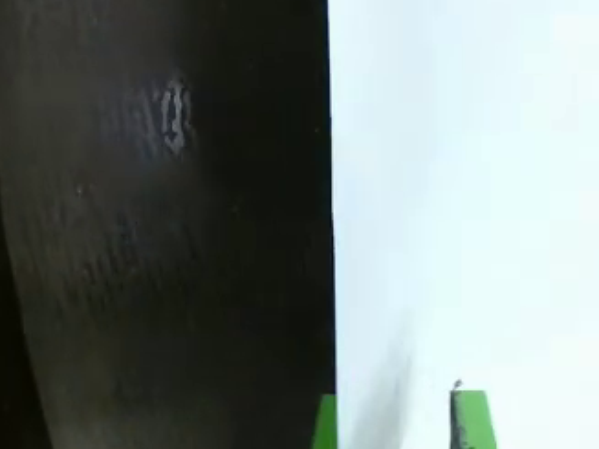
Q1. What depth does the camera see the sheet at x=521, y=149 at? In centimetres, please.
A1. 19.7

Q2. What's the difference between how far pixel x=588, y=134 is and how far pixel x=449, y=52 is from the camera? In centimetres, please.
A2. 3.1

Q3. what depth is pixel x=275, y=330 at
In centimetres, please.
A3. 19.0

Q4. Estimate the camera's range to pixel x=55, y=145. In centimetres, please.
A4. 15.3

